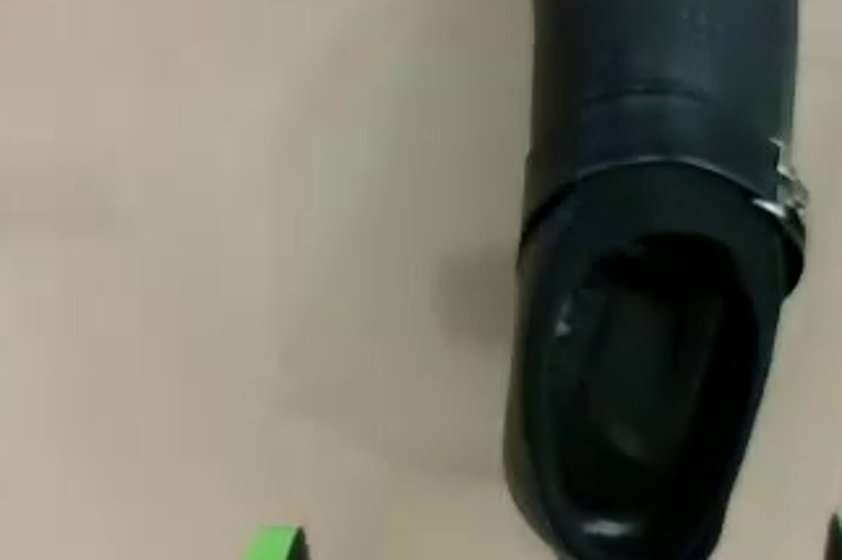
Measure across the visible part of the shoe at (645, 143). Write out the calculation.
Physical size ~ 7.2 cm
Edges: (531, 136), (791, 153)
Size in the image = sqrt((791 - 531)**2 + (153 - 136)**2) = 261 px
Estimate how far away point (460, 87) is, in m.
0.308
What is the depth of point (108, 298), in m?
0.309
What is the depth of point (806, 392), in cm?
34.9
